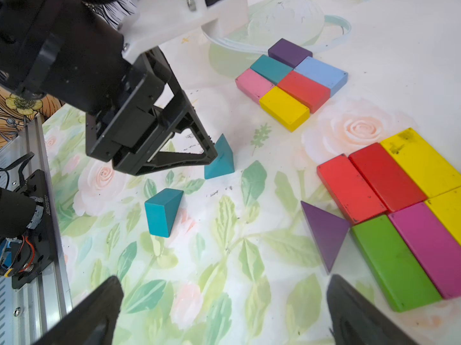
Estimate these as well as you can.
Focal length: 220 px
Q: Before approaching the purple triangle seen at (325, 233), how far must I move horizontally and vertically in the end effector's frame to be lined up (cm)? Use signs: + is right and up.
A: [8.2, -3.9]
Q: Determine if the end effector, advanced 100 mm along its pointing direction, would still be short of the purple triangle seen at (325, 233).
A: no
